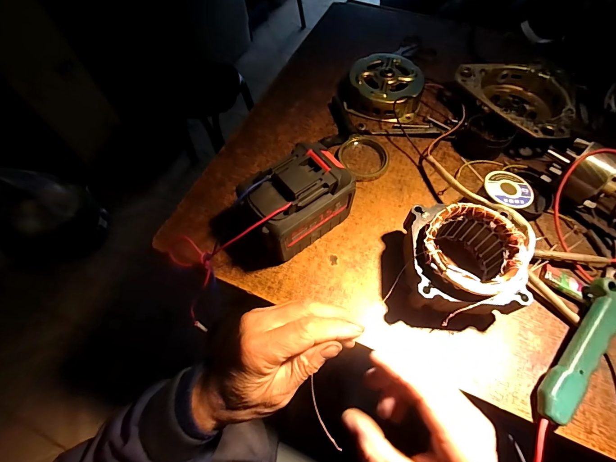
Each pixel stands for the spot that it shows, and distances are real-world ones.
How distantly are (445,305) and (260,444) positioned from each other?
0.424m

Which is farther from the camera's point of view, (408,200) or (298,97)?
(298,97)

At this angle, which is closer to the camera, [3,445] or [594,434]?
[594,434]

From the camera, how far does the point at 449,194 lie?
0.401 meters

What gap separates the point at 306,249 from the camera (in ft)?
1.211

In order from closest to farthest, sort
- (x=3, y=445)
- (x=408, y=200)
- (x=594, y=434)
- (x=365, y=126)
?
1. (x=594, y=434)
2. (x=408, y=200)
3. (x=365, y=126)
4. (x=3, y=445)

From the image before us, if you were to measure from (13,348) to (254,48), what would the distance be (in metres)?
1.997

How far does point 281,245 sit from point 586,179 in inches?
13.57

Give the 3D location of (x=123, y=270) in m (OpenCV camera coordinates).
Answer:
(-0.830, 0.179, 1.405)

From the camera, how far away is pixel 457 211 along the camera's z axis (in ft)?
1.021

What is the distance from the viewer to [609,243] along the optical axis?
1.188 feet

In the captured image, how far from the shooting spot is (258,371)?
228 millimetres

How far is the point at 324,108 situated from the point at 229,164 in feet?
0.564

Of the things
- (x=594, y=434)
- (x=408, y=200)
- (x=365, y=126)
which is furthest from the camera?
(x=365, y=126)

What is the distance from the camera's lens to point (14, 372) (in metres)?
1.185

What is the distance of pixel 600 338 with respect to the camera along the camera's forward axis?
293mm

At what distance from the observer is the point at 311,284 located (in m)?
0.349

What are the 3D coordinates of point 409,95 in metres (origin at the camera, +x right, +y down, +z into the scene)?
(0.144, -0.192, 0.443)

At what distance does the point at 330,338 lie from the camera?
0.241m

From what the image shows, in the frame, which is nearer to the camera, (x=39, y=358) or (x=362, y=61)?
(x=362, y=61)

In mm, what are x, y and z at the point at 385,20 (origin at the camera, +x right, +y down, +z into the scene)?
(145, -395, 589)

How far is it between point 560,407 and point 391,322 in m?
0.156

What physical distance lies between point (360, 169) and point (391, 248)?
120 millimetres
